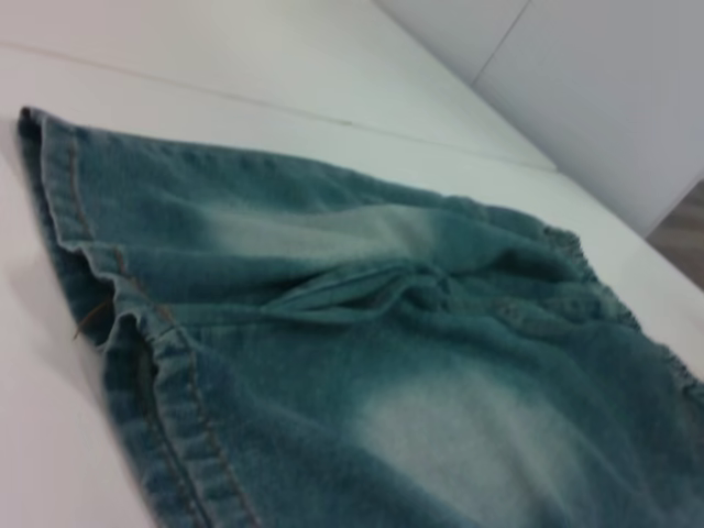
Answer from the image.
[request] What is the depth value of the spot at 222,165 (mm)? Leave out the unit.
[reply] 450
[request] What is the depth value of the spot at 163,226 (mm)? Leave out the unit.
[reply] 359
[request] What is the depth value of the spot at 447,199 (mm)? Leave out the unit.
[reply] 578
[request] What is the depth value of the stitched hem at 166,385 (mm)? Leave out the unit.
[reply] 260
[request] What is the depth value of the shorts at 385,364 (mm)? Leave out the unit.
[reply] 367
